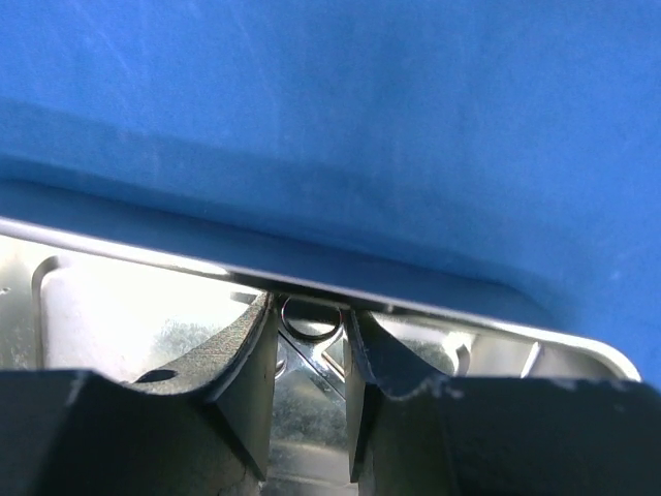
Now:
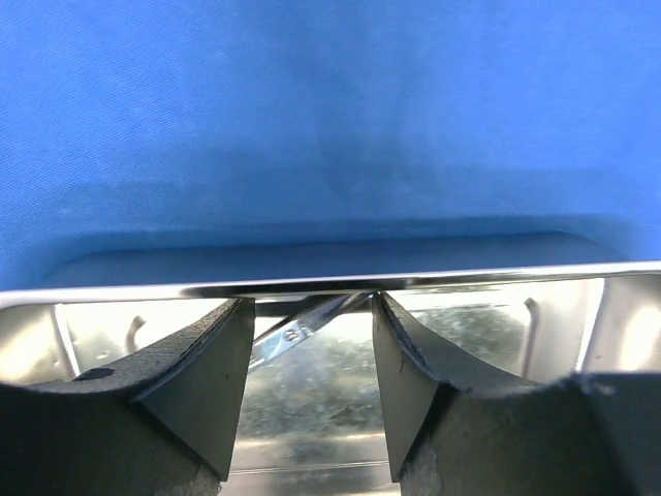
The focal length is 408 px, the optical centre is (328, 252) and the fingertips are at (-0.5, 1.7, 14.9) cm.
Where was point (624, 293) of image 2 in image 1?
[555, 365]
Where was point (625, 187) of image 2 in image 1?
[582, 259]
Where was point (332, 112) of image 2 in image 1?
[298, 101]
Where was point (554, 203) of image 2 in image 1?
[509, 254]
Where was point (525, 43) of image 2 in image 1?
[514, 82]
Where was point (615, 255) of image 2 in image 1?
[549, 324]
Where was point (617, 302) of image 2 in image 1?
[546, 371]
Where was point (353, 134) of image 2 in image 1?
[316, 132]
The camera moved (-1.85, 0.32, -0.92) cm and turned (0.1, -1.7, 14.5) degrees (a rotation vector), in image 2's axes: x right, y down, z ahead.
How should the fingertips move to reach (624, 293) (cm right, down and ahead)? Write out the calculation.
In image 1: (555, 365)
Lens distortion: small
Corrected for the turn = (555, 365) rotated by (-0.1, 1.7, -14.5) degrees = (593, 305)
Parallax in x = 593 - 624 = -31 px
Pixels from centre = 593 - 328 = 265 px
Depth = (focal length * move right - pixels from centre * move ahead) / parallax = (408 * (-1.85) - 265 * (-0.92)) / (-31) = (-754.8 - (-243.8)) / (-31) = -511 / (-31) = 16.5 cm
Right of the camera ~ 12.2 cm
Down from the camera ~ 1.7 cm
Offset = (right, down, depth) - fingertips = (12.2, 1.7, 16.5) - (-0.5, 1.7, 14.9) = (12.7, 0.0, 1.6) cm
Between the fingers? no
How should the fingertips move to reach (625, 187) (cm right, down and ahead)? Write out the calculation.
In image 1: (582, 259)
Lens distortion: small
Corrected for the turn = (582, 259) rotated by (-0.1, 1.7, -14.5) degrees = (593, 193)
Parallax in x = 593 - 625 = -32 px
Pixels from centre = 593 - 328 = 265 px
Depth = (focal length * move right - pixels from centre * move ahead) / parallax = (408 * (-1.85) - 265 * (-0.92)) / (-32) = (-754.8 - (-243.8)) / (-32) = -511 / (-32) = 16.0 cm
Right of the camera ~ 11.8 cm
Down from the camera ~ -2.6 cm
Offset = (right, down, depth) - fingertips = (11.8, -2.6, 16.0) - (-0.5, 1.7, 14.9) = (12.3, -4.3, 1.1) cm
Between the fingers? no
